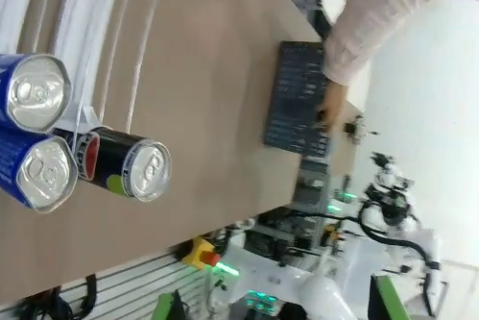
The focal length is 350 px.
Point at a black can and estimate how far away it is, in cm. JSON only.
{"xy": [126, 163], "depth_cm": 27.8}
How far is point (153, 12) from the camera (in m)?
0.428
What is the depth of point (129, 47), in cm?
40.9
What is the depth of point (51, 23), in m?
0.289
